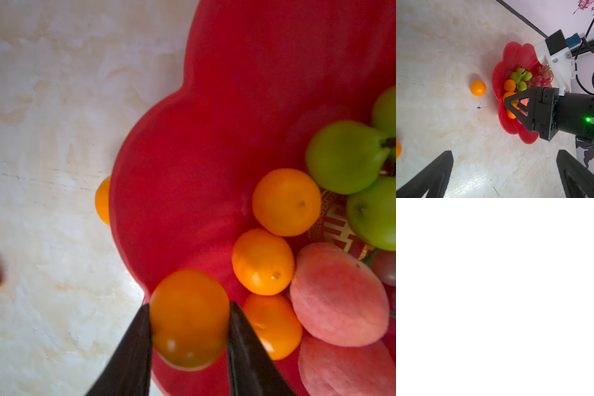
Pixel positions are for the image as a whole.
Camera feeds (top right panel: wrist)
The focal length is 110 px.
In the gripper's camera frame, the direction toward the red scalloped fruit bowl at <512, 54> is up.
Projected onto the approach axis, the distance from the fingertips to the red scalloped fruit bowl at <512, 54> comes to 0.243 m.
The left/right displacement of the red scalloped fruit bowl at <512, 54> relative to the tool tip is 0.027 m to the right.
